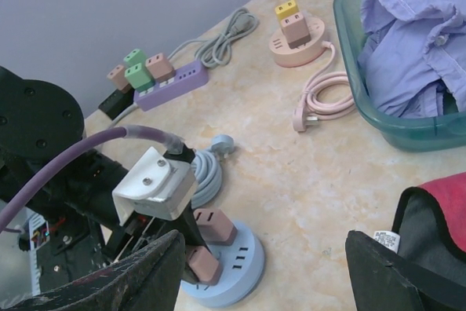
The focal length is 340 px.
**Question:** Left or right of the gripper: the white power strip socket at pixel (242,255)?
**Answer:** left

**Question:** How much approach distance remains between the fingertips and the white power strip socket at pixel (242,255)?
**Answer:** 12.1 centimeters

